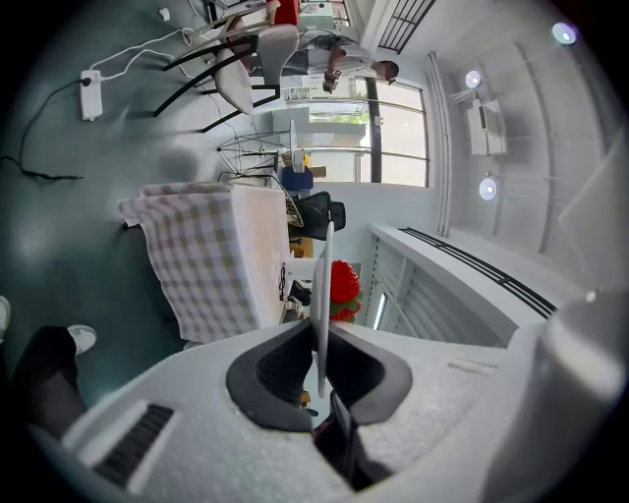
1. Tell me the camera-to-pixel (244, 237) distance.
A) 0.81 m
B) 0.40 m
B) 0.40 m
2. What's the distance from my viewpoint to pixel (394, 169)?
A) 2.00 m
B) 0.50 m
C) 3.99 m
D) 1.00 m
C) 3.99 m
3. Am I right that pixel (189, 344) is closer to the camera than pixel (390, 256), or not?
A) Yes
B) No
A) Yes
